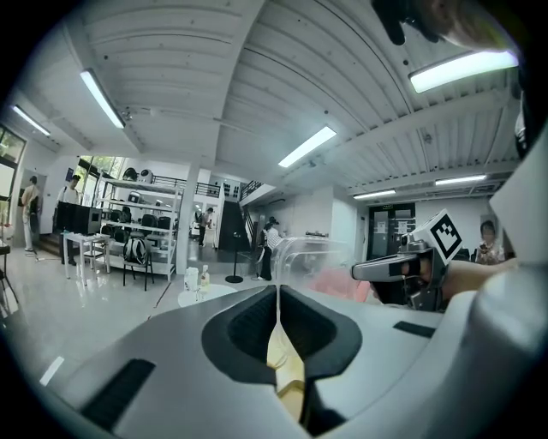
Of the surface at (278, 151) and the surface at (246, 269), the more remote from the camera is the surface at (246, 269).
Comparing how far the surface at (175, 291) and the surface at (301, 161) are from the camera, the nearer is the surface at (175, 291).
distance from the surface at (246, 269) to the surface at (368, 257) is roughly 4.4 metres
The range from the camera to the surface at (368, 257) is 4.2 metres.
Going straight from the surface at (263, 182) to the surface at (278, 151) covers 1.1 metres.
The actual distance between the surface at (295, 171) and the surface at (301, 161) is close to 0.4 metres.
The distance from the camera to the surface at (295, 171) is 3.1 metres.
